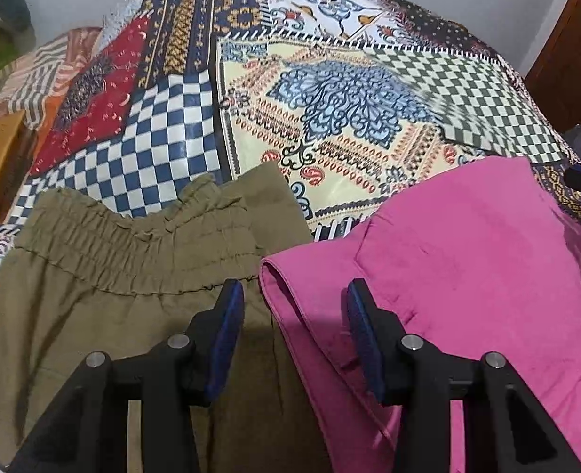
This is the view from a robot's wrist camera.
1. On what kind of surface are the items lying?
A patchwork-patterned cloth
2. Depth of the patchwork bedspread at (342, 109) from the viewer in m? No need to be exact.
approx. 0.20 m
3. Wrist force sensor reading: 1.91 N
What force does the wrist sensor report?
The wrist sensor reports a force of 1.91 N.
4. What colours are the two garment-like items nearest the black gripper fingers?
Olive green and bright pink
5. Tell me the distance between the camera and the point at (247, 103). (Unit: m) No need to be exact.
approx. 0.21 m
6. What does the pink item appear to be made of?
Soft fabric
